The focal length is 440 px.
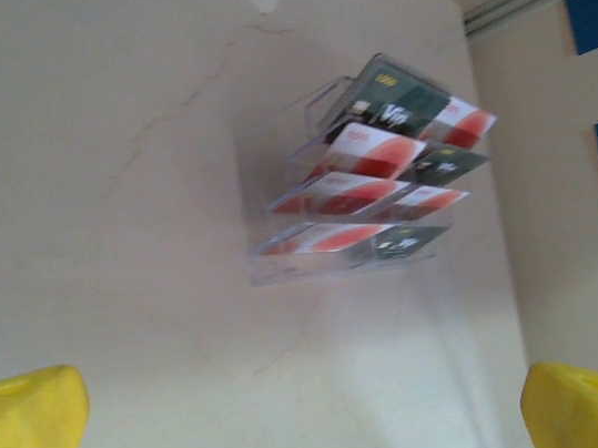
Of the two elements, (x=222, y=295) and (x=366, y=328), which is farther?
(x=366, y=328)

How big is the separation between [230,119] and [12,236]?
0.507 ft

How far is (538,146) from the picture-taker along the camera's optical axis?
68.5cm

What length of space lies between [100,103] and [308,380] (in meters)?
0.219

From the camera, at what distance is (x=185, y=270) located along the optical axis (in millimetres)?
251

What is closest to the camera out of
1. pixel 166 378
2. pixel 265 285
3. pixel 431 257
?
pixel 166 378

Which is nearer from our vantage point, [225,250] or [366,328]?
[225,250]

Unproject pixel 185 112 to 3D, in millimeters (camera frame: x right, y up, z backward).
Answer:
(-71, 70, -274)

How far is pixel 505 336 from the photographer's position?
565 millimetres

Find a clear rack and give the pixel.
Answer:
(279, 160)

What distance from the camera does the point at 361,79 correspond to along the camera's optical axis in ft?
0.758

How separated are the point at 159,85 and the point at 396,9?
0.377 m

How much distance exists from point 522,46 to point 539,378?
0.769 m

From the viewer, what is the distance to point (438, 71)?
584 millimetres

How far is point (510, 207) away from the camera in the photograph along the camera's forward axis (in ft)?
2.314

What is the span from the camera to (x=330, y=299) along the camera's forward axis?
335mm

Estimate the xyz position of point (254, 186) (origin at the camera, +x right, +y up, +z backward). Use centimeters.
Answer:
(-3.1, 2.6, -30.3)

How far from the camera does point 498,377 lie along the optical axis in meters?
0.526
